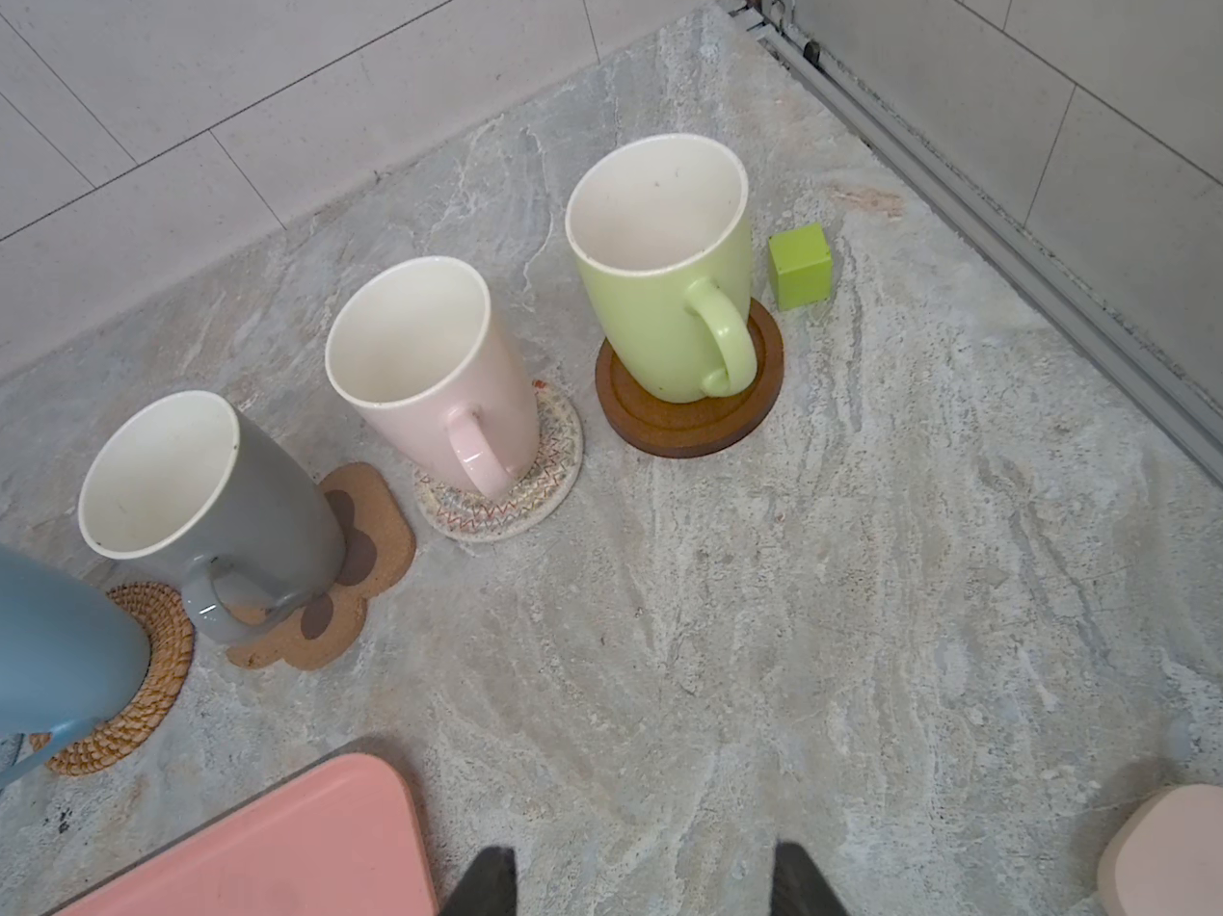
Would turning the camera left reduce the error in centring the grey mug @ <226, 531>?

yes

Which side of the photo is the grey mug @ <226, 531> on, left or right?

left

Viewed from the camera, which direction does the pink mug @ <444, 342> move if it trades places with the green cube @ <798, 249>: left or right?

right

For a person standing opposite the camera and facing it, which side of the pink mug @ <444, 342> is the green cube @ <798, 249> on from their point of view, right or left?

left

